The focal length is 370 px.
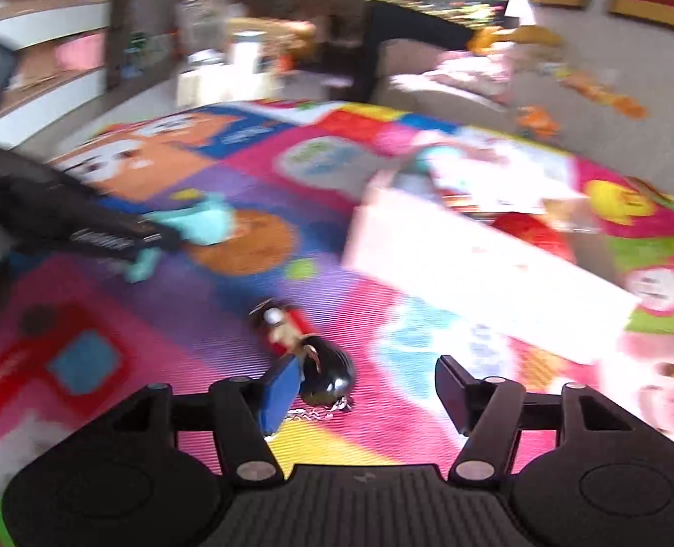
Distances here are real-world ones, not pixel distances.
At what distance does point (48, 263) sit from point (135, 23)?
3.333 meters

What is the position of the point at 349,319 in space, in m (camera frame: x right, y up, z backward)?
(0.008, -0.029, -0.232)

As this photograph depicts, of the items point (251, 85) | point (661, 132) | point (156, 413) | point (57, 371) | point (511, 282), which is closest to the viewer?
point (156, 413)

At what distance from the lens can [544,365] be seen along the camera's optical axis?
226mm

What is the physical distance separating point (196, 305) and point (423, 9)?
2565 mm

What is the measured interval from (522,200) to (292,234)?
191 mm

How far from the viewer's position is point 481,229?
0.699ft

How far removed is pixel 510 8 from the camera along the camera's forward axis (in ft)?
6.329

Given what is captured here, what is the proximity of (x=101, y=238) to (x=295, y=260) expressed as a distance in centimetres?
14.2

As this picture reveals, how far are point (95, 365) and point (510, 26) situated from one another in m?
2.813

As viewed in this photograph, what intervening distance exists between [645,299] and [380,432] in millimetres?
321

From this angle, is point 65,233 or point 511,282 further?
point 511,282

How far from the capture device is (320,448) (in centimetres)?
16.1

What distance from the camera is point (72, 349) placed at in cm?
16.8

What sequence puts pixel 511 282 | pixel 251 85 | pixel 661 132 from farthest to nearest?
pixel 661 132, pixel 251 85, pixel 511 282

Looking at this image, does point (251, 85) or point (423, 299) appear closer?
point (423, 299)

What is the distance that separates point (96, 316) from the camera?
189mm

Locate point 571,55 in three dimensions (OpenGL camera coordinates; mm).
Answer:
(1242, 1197, -1457)

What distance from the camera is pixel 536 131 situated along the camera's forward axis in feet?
4.311

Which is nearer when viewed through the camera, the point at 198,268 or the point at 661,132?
the point at 198,268

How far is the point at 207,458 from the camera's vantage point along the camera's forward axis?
14.2cm

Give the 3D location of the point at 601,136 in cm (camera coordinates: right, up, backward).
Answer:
(98.9, 52.5, -107.6)

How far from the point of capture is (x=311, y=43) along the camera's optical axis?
225.9 centimetres
